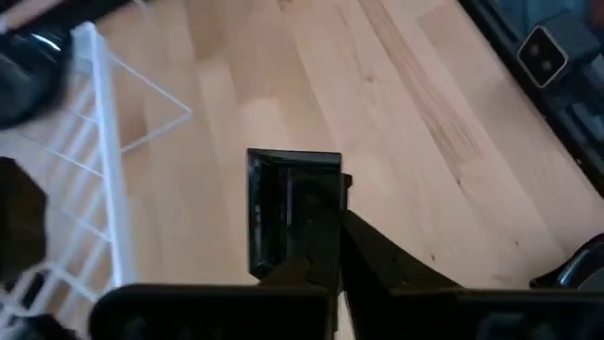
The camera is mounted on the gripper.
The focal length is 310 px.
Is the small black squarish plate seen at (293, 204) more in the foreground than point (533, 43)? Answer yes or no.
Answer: yes
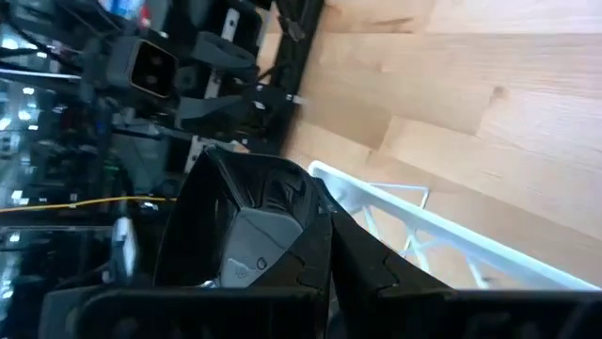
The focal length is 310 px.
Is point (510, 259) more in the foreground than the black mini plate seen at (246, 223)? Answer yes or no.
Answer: yes
